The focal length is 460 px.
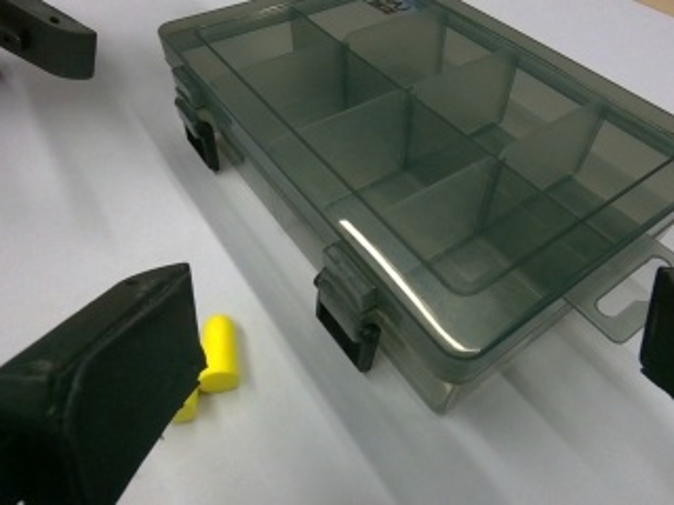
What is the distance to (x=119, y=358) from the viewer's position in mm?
66

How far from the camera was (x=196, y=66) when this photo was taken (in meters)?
0.191

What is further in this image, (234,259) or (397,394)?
(234,259)

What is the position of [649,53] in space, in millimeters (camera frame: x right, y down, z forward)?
(200, -127, 273)

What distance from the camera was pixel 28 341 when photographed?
16.6 cm

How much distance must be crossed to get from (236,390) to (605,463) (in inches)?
4.56

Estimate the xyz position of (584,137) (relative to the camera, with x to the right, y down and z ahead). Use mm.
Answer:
(103, -48, 181)

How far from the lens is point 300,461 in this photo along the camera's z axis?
0.445ft

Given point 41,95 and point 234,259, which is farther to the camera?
point 41,95

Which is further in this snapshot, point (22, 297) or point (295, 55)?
point (295, 55)

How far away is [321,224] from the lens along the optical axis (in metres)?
0.138

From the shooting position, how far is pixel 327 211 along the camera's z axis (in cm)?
13.7

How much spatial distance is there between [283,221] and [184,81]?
2.93 inches

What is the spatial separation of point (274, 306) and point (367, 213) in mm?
56

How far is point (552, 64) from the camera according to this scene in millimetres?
188

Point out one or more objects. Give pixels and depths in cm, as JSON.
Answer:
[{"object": "box", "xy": [441, 137], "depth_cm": 17.4}, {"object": "plug", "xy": [220, 358], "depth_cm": 14.4}, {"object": "latch", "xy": [350, 306], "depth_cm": 13.1}]

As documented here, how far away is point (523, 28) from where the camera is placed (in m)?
0.297

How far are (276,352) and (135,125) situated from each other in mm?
152
